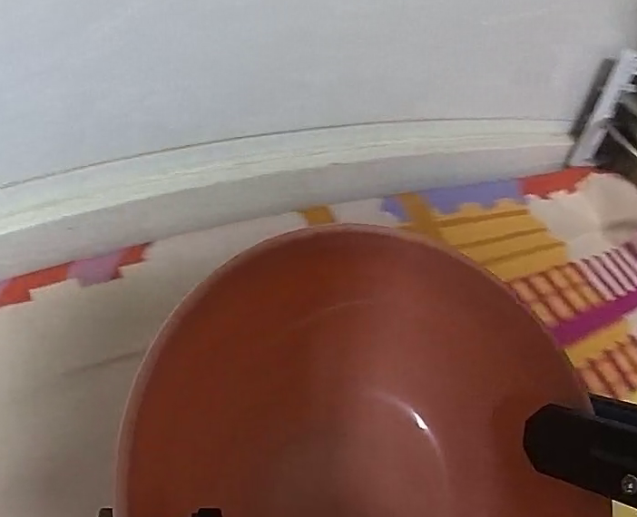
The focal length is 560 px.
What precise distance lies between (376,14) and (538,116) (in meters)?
0.247

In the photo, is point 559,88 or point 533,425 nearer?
point 533,425

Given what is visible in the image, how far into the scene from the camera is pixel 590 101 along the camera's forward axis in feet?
1.753

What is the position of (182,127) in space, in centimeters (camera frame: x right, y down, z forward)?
(-7.0, -7.4, 29.7)

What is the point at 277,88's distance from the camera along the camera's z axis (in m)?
0.317

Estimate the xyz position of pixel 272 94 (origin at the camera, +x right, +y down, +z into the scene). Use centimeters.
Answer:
(-2.2, -9.6, 31.8)

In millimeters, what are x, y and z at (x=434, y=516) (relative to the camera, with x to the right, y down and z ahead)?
(37, 70, 146)

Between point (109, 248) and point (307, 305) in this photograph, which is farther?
point (109, 248)

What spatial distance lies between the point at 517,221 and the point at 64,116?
14.02 inches

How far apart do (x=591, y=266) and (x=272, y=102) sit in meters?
0.309

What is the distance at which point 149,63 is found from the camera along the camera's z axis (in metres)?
0.259

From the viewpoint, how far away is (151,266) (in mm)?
297

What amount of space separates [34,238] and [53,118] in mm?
66

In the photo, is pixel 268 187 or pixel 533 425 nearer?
pixel 533 425

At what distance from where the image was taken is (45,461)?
209 millimetres

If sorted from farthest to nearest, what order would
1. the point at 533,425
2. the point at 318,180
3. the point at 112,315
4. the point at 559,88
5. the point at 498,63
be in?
the point at 559,88 → the point at 498,63 → the point at 318,180 → the point at 112,315 → the point at 533,425

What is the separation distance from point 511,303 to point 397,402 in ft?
0.142

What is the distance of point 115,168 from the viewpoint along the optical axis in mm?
286

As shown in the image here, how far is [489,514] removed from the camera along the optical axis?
14.4cm

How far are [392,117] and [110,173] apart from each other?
0.202m

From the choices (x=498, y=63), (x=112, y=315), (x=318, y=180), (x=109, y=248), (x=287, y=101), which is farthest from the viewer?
(x=498, y=63)

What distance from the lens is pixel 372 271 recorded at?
146mm

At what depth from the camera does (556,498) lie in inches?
5.46
